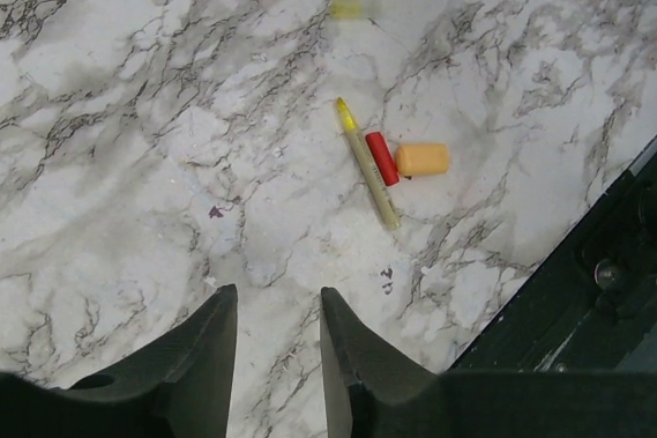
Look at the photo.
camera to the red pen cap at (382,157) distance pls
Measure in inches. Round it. 13in
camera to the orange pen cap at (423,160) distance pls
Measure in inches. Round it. 13in
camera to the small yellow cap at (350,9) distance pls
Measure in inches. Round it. 13in
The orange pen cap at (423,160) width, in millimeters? 24mm
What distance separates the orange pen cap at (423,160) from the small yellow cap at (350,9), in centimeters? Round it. 13cm
